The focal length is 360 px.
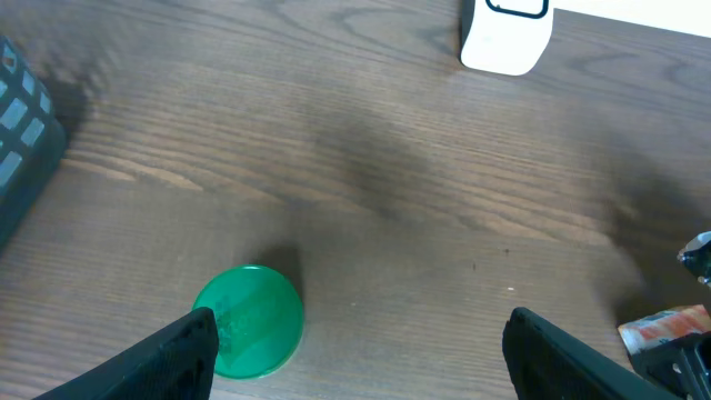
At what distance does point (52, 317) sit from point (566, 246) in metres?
0.443

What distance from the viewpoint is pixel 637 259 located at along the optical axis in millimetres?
356

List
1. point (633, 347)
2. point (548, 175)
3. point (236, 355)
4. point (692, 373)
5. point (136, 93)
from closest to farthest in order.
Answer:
point (236, 355) < point (692, 373) < point (633, 347) < point (136, 93) < point (548, 175)

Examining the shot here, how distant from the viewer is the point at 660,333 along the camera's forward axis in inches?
11.83

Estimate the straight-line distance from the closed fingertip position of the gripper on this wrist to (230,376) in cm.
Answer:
13.7

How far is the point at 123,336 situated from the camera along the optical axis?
0.886 ft

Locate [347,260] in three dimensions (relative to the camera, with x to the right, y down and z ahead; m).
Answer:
(-0.010, 0.053, 0.316)

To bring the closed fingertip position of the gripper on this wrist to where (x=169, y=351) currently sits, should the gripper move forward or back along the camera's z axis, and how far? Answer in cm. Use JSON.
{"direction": "back", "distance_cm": 1.9}

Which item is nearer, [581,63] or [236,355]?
[236,355]

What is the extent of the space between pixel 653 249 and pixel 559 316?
0.452ft

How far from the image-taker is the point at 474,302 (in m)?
0.317

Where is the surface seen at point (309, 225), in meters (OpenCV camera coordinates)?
(-0.044, 0.022, 0.324)

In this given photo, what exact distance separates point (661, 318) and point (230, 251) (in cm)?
37.8

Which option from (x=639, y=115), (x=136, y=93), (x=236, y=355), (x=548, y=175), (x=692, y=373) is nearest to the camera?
(x=236, y=355)

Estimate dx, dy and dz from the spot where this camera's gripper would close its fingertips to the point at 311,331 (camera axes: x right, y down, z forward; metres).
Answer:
(-0.037, 0.072, 0.194)

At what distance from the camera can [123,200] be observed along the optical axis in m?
0.310

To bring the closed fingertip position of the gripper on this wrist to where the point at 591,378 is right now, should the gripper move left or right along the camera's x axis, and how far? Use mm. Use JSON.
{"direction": "right", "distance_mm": 41}

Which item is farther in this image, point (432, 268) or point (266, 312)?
point (432, 268)

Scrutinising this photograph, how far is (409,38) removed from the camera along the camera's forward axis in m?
0.435

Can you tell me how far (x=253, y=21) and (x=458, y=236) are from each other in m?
0.329

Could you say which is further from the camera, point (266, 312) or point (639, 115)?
point (639, 115)

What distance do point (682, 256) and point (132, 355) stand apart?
1.139 feet

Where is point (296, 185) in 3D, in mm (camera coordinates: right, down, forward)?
(-58, -14, 338)

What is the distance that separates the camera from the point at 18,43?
359 mm

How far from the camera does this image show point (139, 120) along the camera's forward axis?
34.3cm

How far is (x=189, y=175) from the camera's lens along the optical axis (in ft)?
1.075

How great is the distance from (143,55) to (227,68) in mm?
86
